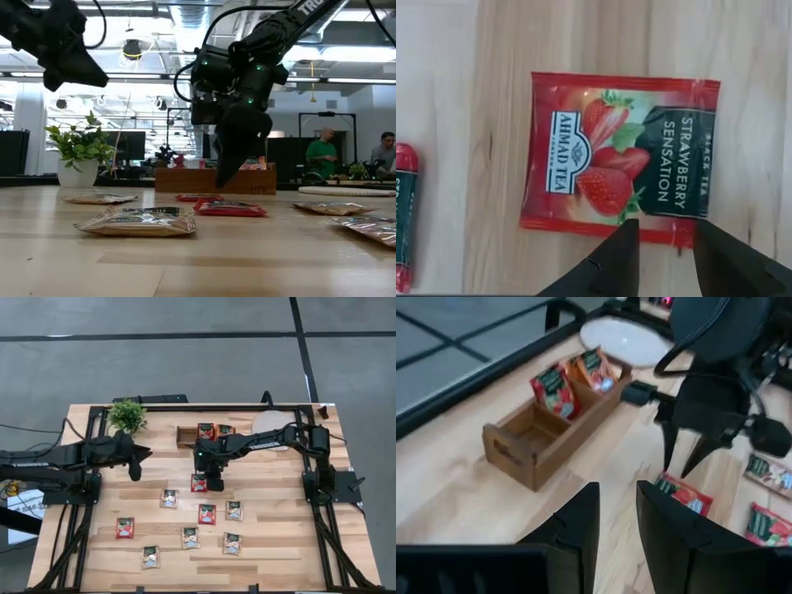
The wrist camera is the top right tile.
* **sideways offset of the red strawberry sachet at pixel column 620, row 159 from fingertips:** Left 1.7 cm
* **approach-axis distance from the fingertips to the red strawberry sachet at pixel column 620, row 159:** 2.4 cm
